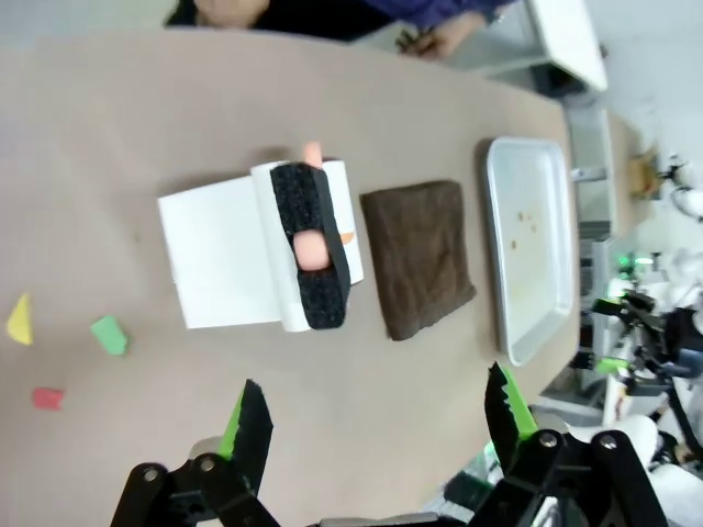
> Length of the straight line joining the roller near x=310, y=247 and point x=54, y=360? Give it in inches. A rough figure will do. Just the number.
8
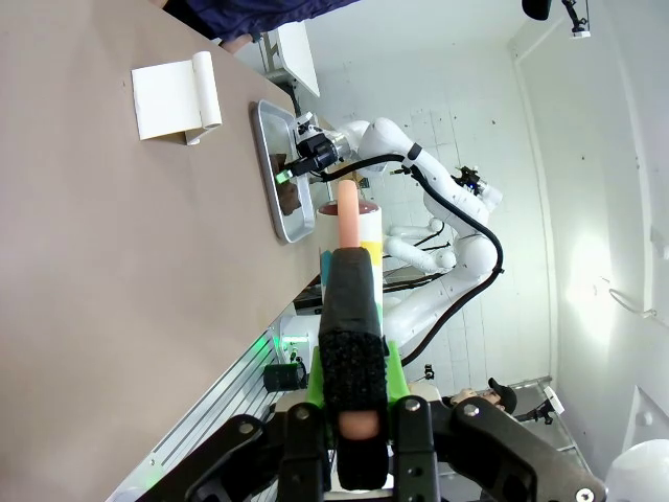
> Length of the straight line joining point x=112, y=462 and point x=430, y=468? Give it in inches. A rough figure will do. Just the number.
14
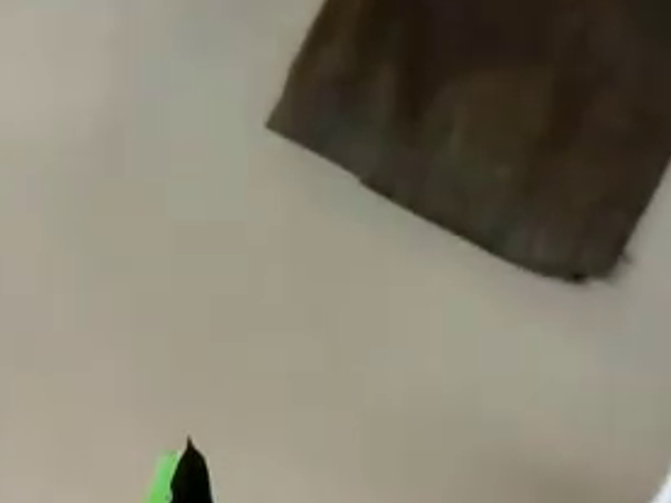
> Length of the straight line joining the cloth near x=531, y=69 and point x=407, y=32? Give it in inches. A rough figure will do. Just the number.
2
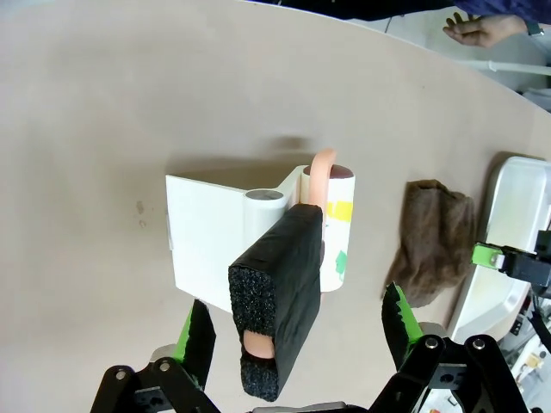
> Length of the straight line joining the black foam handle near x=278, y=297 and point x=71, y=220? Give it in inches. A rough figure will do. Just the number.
8
